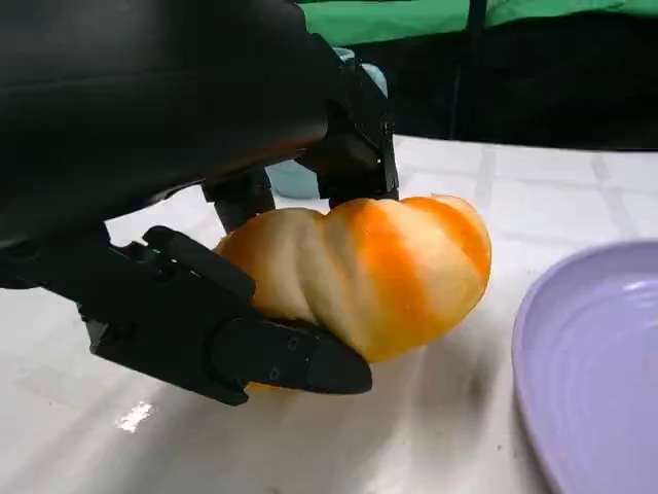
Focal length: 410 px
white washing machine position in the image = White washing machine not visible
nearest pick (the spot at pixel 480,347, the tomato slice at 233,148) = No tomato slice in this image
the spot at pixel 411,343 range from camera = 12.1 centimeters
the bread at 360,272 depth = 11.3 centimeters
